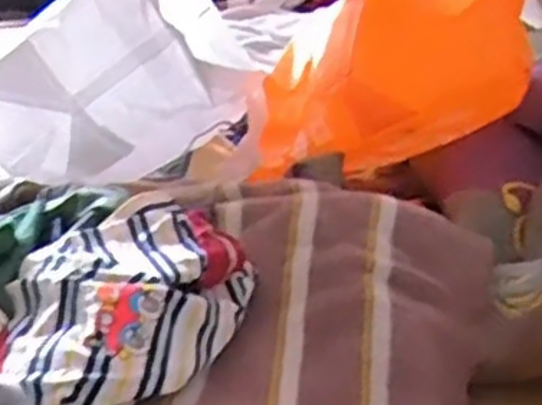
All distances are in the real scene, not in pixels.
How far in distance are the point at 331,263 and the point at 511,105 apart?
14.96 inches

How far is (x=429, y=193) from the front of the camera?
102.1 cm

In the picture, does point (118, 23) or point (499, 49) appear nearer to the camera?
point (118, 23)

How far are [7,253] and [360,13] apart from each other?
1.350 ft

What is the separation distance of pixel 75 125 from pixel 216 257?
25.7 cm

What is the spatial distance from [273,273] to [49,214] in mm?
195

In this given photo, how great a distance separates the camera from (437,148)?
1020mm

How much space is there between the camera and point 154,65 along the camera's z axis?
0.879 m

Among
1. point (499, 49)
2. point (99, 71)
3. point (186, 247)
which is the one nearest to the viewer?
point (186, 247)

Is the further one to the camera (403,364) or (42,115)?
(42,115)

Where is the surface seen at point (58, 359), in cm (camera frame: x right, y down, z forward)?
(-13.8, 10.2, 59.2)

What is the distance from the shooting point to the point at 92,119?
882 mm

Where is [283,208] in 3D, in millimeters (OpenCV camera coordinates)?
(11, 6, 788)

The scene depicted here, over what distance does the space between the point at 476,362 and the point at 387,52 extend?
32.4cm

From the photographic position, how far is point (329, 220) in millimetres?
784

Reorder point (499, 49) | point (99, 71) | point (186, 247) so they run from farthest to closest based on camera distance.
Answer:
point (499, 49) > point (99, 71) > point (186, 247)

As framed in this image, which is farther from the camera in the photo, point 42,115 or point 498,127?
point 498,127

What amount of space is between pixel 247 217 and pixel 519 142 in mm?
383

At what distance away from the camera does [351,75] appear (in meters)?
0.906

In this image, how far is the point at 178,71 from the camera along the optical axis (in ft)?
2.921

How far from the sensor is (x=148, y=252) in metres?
0.691

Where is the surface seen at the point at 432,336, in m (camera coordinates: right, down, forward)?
(0.128, 0.107, 0.725)

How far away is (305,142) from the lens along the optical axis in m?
0.977
